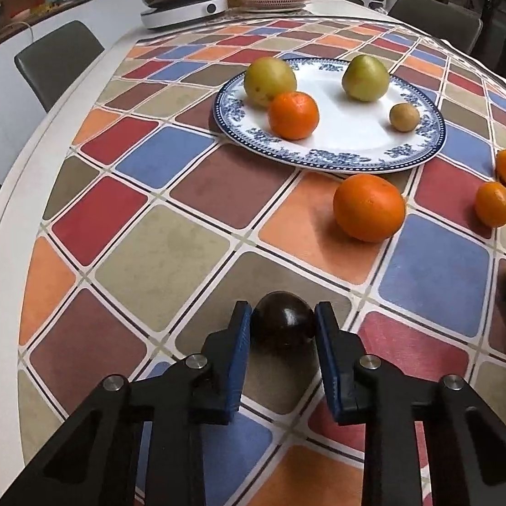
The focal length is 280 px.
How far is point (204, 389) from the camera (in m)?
0.071
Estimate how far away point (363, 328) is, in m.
0.131
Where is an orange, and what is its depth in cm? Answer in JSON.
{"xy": [368, 205], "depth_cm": 13.6}
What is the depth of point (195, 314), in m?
0.136
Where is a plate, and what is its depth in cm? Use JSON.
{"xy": [353, 139], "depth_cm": 21.0}
